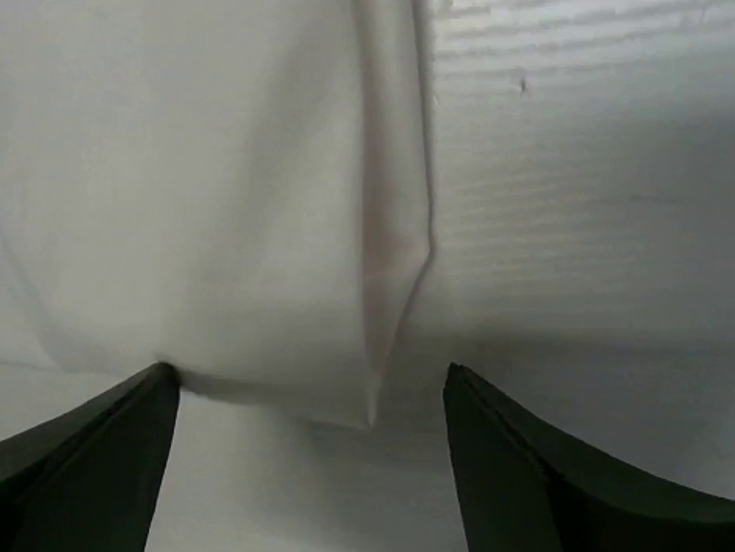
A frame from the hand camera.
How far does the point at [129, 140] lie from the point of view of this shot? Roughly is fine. about 16 cm
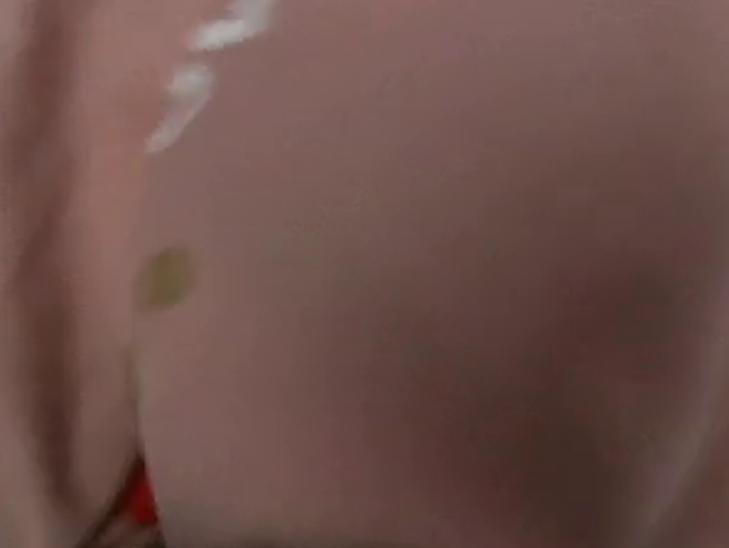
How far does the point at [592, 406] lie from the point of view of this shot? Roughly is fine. about 12 cm
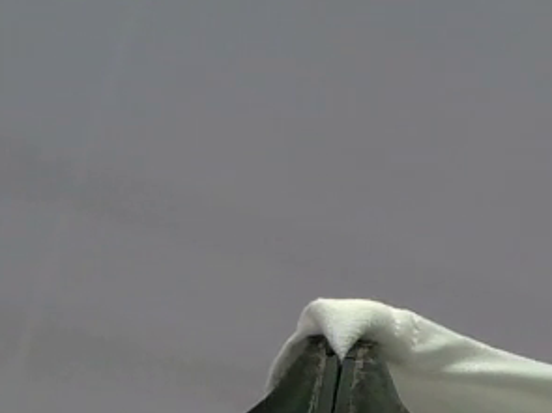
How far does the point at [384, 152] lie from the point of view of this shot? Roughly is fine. about 85 cm
